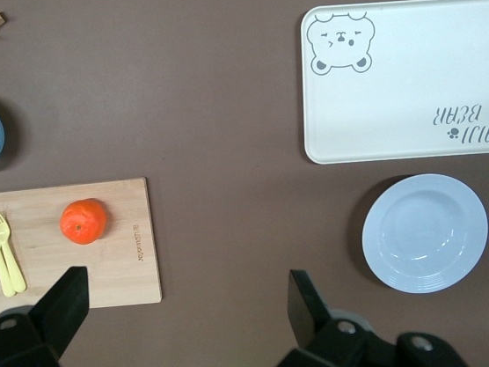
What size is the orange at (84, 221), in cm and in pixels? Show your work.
Real size ≈ 7.3 cm
Edge pixels: (60, 221), (105, 221)
Apparent size = 105 − 60 = 45 px
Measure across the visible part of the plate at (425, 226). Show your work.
Real size ≈ 21.9 cm
Edge pixels: (424, 174), (424, 292)
Apparent size = 292 − 174 = 118 px
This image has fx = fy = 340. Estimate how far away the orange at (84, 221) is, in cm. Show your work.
Depth = focal length × real size / apparent size = 340 × 7.3 / 45 = 55.2 cm
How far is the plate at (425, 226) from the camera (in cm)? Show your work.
Depth = focal length × real size / apparent size = 340 × 21.9 / 118 = 63.1 cm
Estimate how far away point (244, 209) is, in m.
0.626
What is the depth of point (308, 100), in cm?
59.5
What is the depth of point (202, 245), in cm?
63.7
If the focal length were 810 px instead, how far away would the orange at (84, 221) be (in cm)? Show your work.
Depth = focal length × real size / apparent size = 810 × 7.3 / 45 = 131.4 cm
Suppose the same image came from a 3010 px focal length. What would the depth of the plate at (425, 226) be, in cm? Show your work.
Depth = focal length × real size / apparent size = 3010 × 21.9 / 118 = 558.6 cm
